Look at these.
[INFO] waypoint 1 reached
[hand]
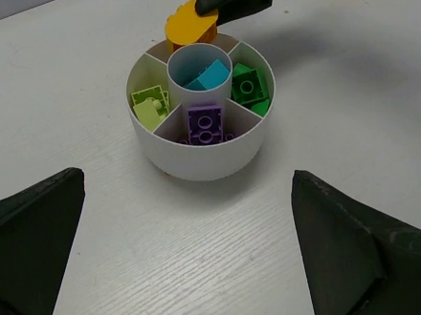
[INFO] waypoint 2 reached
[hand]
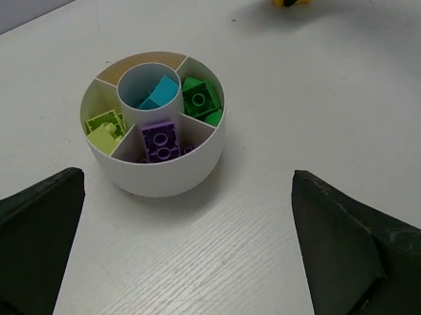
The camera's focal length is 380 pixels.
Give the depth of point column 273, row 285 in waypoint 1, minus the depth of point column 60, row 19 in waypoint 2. -22.8 centimeters
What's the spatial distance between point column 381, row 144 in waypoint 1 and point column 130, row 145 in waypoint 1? 29.4 centimeters
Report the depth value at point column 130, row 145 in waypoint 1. 44.2 centimeters
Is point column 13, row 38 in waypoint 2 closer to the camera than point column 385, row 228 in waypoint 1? Nope
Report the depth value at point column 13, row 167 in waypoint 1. 42.7 centimeters
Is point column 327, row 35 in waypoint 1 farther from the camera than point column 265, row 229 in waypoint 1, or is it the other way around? Point column 327, row 35 in waypoint 1
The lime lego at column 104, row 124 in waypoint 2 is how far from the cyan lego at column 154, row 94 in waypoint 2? 6.9 centimeters
